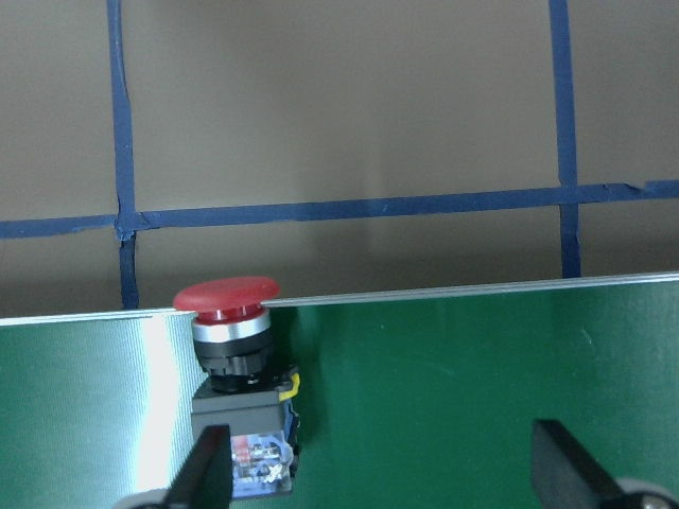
Input: Could you estimate how far the surface at x=552, y=229 is from the camera?
Output: 10.6 inches.
Input: Along the viewing direction, how far away is the surface at x=49, y=398?
Output: 8.3 inches.
Input: Work out how far the surface at x=61, y=188 is from the camera's viewpoint.
Output: 10.9 inches.
Input: In this picture, how far from the camera is the surface at x=132, y=93?
Output: 10.8 inches.
Input: does the surface at x=660, y=169 exceed 20 inches in distance from the camera
Write 1 for yes and 0 for no.
Output: 0
Input: Tell me the distance from the viewpoint to the surface at x=274, y=248.
Output: 10.8 inches.
